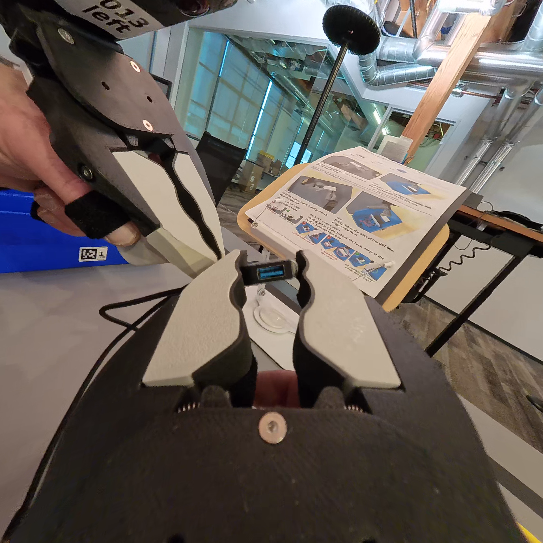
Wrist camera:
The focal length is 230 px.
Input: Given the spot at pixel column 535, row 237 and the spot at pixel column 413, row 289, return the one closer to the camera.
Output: The spot at pixel column 535, row 237 is closer.
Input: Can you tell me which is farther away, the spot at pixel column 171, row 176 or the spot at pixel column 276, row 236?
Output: The spot at pixel column 276, row 236 is further.
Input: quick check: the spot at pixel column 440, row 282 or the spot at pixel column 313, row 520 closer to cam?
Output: The closer one is the spot at pixel column 313, row 520.
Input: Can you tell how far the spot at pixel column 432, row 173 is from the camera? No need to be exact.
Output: Maybe 327cm.
